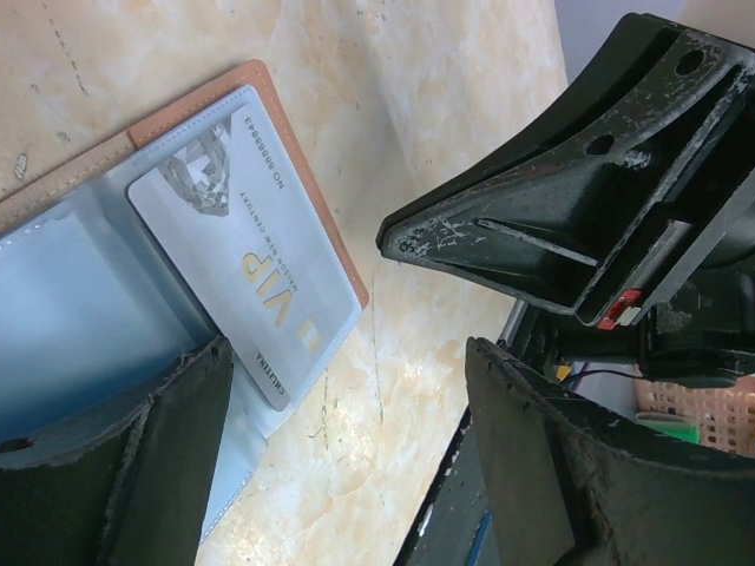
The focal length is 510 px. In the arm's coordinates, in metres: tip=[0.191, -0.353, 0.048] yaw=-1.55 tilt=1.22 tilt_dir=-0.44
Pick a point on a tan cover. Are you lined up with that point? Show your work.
Tan cover: pixel (37, 197)
Where the gripper would land if lowered vertically: (279, 349)
Error right in the image ≈ -0.073 m
Error up in the image ≈ 0.035 m
Image right, in the arm's axes = (cos(yaw), sin(yaw)) = (cos(-1.55), sin(-1.55)) = (0.021, -1.000)
Image up, in the arm's axes = (-sin(yaw), cos(yaw)) = (1.000, 0.021)
Move = error right · image right + error up · image up = -0.073 · (0.021, -1.000) + 0.035 · (1.000, 0.021) = (0.033, 0.074) m
New position = tip + move = (0.191, -0.353) + (0.033, 0.074) = (0.224, -0.279) m
Distance to move = √(0.033² + 0.074²) = 0.081 m
Lined up (within 0.02 m)? 0.081 ≥ 0.02, so no
